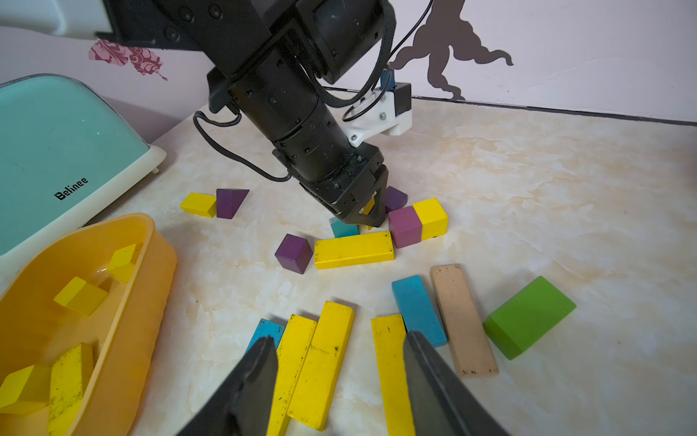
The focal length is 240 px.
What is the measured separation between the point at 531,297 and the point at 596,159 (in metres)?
0.242

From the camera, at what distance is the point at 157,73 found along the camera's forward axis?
0.595 m

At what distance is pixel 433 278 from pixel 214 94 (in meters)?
0.240

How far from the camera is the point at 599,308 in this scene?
214mm

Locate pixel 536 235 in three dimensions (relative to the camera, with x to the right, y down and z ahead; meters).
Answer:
(0.216, 0.027, 0.267)

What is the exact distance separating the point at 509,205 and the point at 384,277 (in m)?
0.175

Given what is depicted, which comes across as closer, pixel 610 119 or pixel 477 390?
pixel 477 390

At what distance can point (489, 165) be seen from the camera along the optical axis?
13.44 inches

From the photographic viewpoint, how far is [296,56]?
0.605ft

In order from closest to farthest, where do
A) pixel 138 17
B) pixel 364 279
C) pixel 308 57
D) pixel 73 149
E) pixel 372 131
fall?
pixel 138 17 → pixel 308 57 → pixel 372 131 → pixel 364 279 → pixel 73 149

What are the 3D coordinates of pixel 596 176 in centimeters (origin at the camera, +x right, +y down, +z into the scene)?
(31.6, -3.7, 29.9)

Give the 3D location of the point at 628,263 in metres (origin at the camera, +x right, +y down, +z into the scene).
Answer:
(0.276, 0.048, 0.233)

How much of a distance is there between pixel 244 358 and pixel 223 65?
0.144 meters

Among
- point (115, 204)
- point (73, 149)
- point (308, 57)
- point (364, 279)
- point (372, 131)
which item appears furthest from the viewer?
point (115, 204)

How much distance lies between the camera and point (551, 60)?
385 millimetres

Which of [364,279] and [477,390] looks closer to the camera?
[477,390]

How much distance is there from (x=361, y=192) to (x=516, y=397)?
0.195m

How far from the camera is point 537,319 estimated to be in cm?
19.1

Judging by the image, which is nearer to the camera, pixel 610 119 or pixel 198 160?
pixel 610 119

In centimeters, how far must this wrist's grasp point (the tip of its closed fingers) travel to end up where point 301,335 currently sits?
15.6

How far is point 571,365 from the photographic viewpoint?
19.4cm

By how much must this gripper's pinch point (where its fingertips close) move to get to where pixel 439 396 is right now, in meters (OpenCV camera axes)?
(0.026, -0.005, -0.031)

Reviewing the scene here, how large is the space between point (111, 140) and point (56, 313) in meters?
0.259

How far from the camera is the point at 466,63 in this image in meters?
0.442

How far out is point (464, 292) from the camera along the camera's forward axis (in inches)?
9.01

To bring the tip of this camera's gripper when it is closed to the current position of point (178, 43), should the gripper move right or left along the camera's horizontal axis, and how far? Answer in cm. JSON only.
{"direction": "left", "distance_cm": 8.7}

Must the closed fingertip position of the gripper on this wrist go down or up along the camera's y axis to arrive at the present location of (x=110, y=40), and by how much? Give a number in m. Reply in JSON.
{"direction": "up", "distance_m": 0.128}
